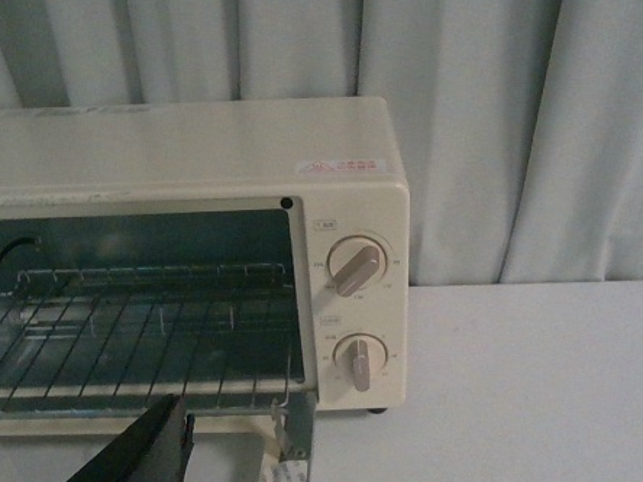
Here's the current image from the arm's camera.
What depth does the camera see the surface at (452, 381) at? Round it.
48cm
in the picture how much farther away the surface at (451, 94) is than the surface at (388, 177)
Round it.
16cm
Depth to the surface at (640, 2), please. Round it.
44cm
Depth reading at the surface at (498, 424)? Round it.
43cm
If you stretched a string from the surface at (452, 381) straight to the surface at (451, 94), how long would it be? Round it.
25cm
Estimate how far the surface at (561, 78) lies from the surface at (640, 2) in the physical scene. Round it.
8cm
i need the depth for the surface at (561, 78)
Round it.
48cm
